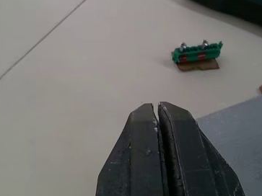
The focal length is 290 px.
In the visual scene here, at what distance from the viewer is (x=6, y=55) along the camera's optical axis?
0.26 m

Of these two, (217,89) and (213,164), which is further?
(217,89)

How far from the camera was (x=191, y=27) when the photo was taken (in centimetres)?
30.5

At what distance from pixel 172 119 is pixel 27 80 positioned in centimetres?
19.6

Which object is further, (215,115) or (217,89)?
(217,89)

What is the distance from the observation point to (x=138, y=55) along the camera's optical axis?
10.78 inches

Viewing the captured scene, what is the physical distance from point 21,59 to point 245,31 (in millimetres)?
236

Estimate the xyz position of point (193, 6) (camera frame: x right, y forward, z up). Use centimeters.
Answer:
(7.4, 32.9, 10.8)

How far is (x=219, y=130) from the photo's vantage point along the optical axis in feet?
0.42

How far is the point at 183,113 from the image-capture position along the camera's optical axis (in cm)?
8.2

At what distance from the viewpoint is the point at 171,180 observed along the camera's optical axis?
0.211 ft

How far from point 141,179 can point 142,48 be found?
0.753 ft

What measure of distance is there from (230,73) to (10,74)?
0.20 m

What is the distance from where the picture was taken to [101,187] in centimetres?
6.2

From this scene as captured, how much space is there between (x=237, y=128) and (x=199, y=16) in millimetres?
217

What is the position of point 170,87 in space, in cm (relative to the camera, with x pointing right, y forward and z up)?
(3.5, 25.4, 0.9)

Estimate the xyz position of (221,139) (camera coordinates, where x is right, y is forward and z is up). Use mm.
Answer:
(40, 126, -18)

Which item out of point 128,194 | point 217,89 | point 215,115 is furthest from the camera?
point 217,89

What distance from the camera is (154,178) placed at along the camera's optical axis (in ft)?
0.20

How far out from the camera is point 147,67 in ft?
0.87

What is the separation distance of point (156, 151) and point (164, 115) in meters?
0.02

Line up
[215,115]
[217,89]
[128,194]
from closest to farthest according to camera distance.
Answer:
1. [128,194]
2. [215,115]
3. [217,89]
